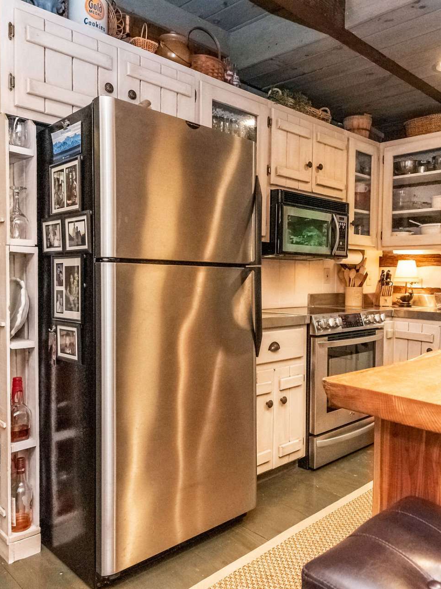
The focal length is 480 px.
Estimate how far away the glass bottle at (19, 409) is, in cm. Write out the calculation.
Opposite edges: (20, 376), (19, 441)
Physical span ≈ 26.1 cm
Apparent span = sqrt((20 - 19)^2 + (441 - 376)^2) = 65 px
Depth = focal length * physical span / apparent span = 480 * 26.1 / 65 = 192.7 cm
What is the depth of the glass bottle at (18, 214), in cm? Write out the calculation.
Opposite edges: (20, 186), (19, 239)
Physical span ≈ 21.2 cm
Apparent span = sqrt((20 - 19)^2 + (239 - 186)^2) = 53 px
Depth = focal length * physical span / apparent span = 480 * 21.2 / 53 = 192.0 cm
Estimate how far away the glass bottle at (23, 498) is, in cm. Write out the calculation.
Opposite edges: (20, 455), (20, 532)
Physical span ≈ 31.7 cm
Apparent span = 532 - 455 = 77 px
Depth = focal length * physical span / apparent span = 480 * 31.7 / 77 = 197.6 cm
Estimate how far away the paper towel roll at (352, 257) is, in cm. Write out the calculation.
Opposite edges: (337, 263), (364, 251)
Physical span ≈ 24.5 cm
Apparent span = sqrt((364 - 337)^2 + (263 - 251)^2) = 30 px
Depth = focal length * physical span / apparent span = 480 * 24.5 / 30 = 392.0 cm
